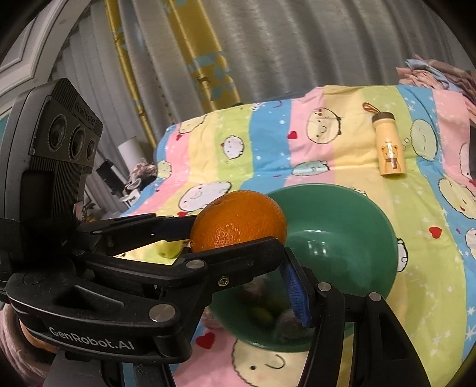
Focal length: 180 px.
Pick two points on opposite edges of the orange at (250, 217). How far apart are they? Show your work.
Real size ~ 5.7 cm
Edges: (194, 223), (284, 215)
Apparent size = sqrt((284 - 194)**2 + (223 - 215)**2) = 90 px
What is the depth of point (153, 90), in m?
0.92
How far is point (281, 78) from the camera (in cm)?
72.4
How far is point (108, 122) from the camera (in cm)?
119.9
